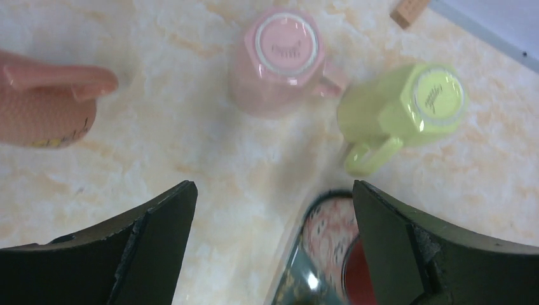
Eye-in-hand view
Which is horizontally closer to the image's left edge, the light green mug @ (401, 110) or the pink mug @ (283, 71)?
the pink mug
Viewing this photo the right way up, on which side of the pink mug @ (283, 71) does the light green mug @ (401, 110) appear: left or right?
right
